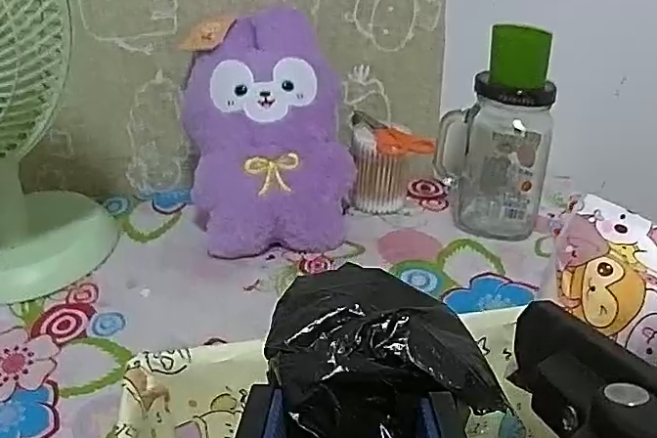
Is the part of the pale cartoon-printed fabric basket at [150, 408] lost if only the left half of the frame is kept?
No.
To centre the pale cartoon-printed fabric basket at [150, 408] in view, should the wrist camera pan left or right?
Left.
